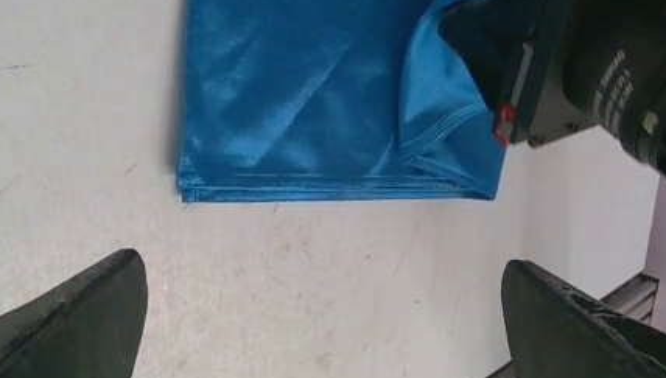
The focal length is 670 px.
In the real scene, the spot at (571,97) and the spot at (626,184) are separated by 0.516 metres, point to point.
For the spot at (571,97) versus the spot at (626,184), closer to the camera is the spot at (571,97).
Looking at the spot at (44,311) and the spot at (64,234), what sits nearer the lens is the spot at (44,311).
Measured in 3D, the distance from the spot at (601,95) to the spot at (44,311) is 0.207 metres.
